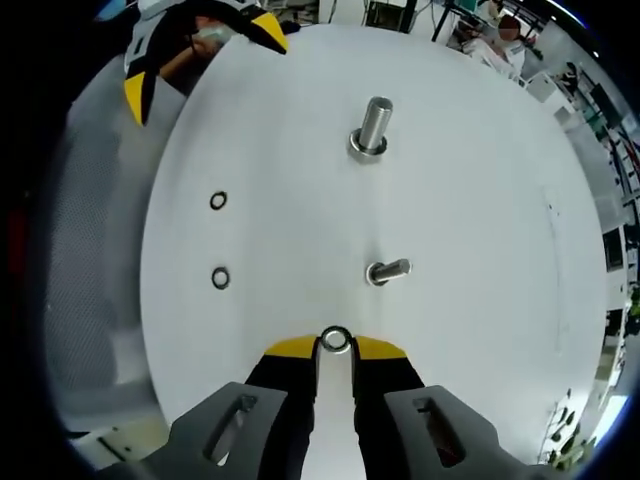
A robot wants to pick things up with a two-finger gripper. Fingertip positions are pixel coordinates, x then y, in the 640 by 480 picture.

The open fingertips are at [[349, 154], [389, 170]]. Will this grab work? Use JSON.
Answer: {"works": false, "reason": "misses"}

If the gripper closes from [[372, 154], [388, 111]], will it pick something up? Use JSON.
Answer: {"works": true}

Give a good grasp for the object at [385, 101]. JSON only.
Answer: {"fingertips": [[349, 122], [395, 137]]}

